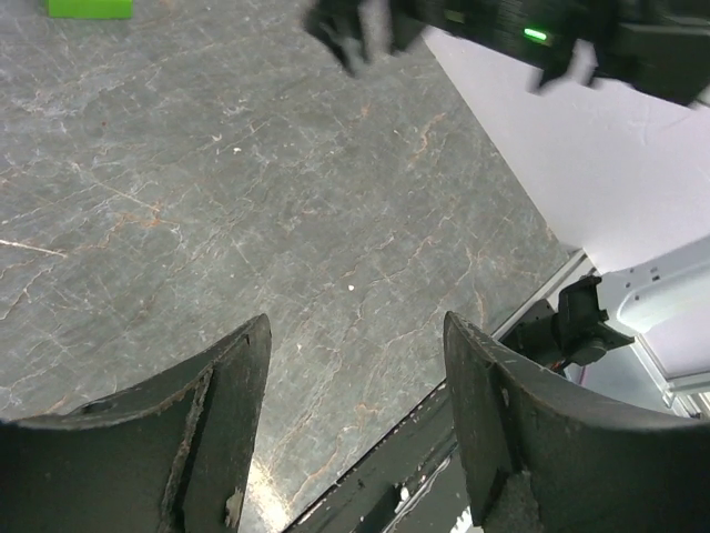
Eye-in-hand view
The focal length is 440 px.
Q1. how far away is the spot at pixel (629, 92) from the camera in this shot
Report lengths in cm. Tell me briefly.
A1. The spot at pixel (629, 92) sits 67.0 centimeters from the camera.

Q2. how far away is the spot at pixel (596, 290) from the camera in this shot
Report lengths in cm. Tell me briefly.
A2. The spot at pixel (596, 290) sits 50.7 centimeters from the camera.

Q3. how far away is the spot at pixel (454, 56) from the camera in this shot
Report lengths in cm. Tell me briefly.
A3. The spot at pixel (454, 56) sits 82.5 centimeters from the camera.

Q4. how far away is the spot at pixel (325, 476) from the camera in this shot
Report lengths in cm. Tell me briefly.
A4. The spot at pixel (325, 476) sits 39.9 centimeters from the camera.

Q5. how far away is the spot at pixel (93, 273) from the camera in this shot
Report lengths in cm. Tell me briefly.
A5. The spot at pixel (93, 273) sits 36.3 centimeters from the camera.

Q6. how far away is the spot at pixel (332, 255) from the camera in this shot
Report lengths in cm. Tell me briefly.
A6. The spot at pixel (332, 255) sits 50.3 centimeters from the camera.

